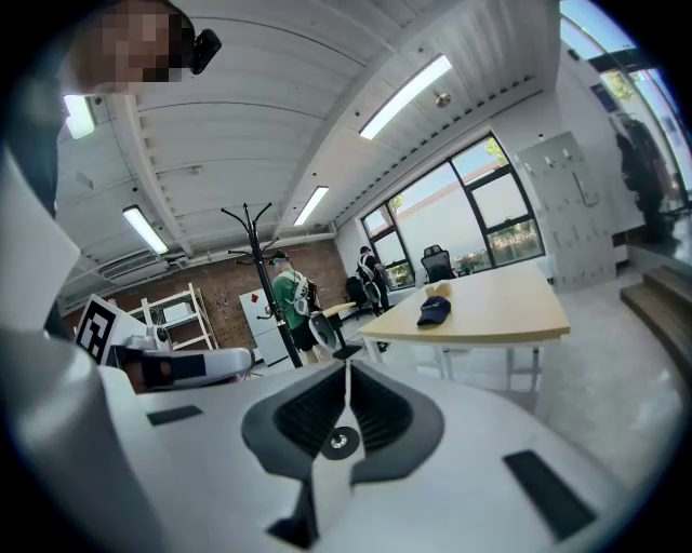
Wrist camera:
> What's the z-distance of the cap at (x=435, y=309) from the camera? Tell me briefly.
Roughly 71 cm.
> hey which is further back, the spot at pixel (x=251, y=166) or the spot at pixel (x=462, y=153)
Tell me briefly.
The spot at pixel (x=462, y=153) is farther.
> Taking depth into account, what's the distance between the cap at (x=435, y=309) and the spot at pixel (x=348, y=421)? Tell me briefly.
Looks like 114 cm.
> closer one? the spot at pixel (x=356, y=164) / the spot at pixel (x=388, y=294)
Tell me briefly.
It's the spot at pixel (x=356, y=164).
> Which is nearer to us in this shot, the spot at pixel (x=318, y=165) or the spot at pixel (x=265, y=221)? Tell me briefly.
The closer one is the spot at pixel (x=318, y=165).
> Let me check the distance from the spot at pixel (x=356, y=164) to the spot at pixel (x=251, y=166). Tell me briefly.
165 cm or so.
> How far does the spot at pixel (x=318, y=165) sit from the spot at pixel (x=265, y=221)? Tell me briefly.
It's about 175 cm.
